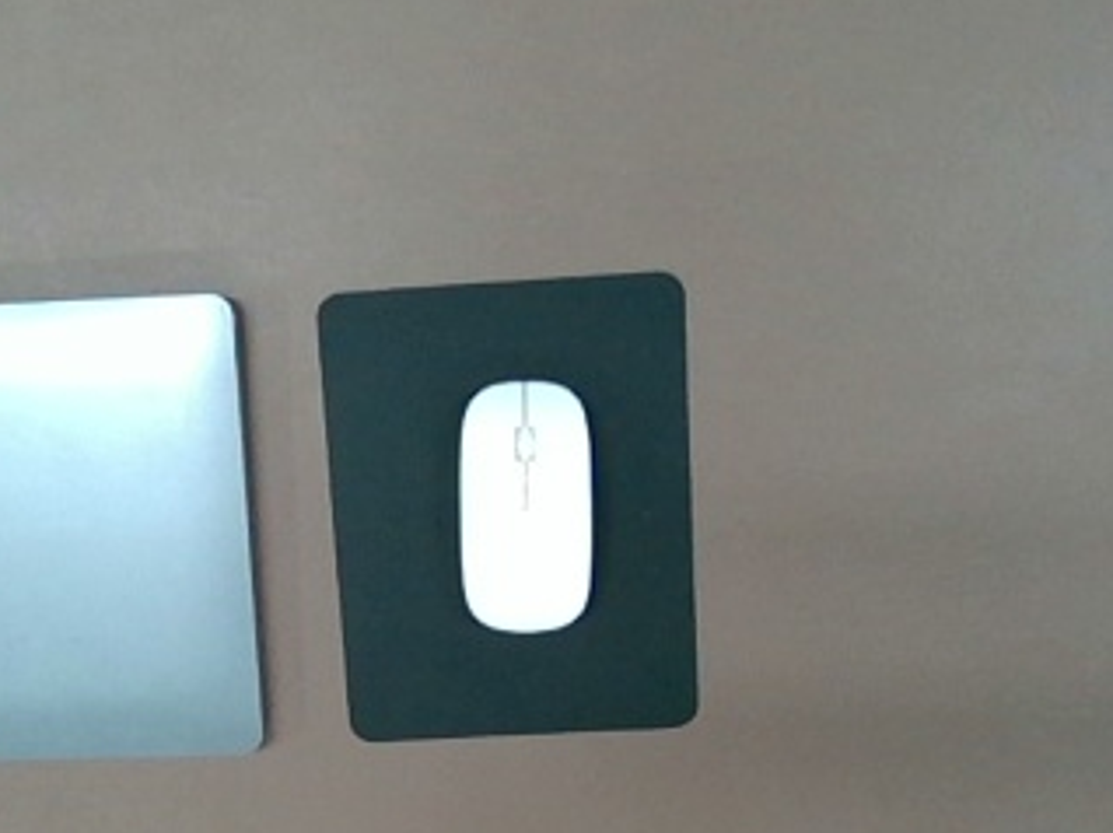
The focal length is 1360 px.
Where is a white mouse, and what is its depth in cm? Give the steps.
Position in the image: (523, 435)
Edges: (526, 383), (526, 631)
Span in the image = 631 - 383 = 248 px
Actual span ~ 11.3 cm
Distance from the camera = focal length * actual span / span in the image = 1360 * 11.3 / 248 = 62.0 cm
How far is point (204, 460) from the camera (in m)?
0.612
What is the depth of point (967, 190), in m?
0.589
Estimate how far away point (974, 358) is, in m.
0.603
